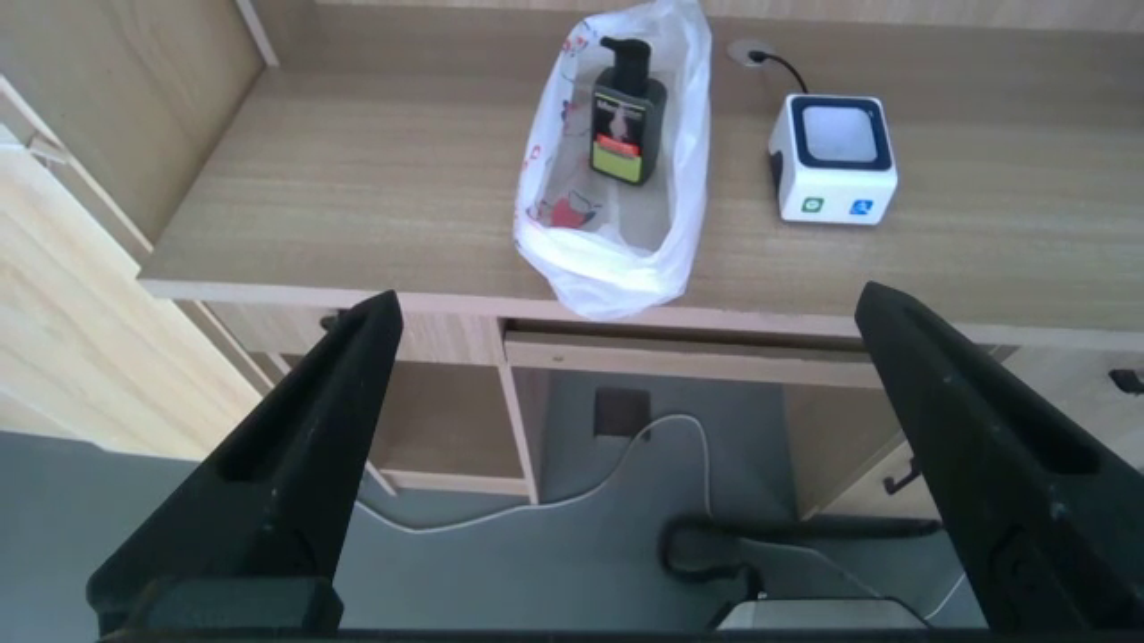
What is the longest measurement of the dark pump bottle in millimeters? A rough figure will do. roughly 130 millimeters
Width of the dark pump bottle greater than 100 millimeters? no
Need depth of the bag from the camera. Answer in millimeters. A rough figure will do. roughly 572 millimeters
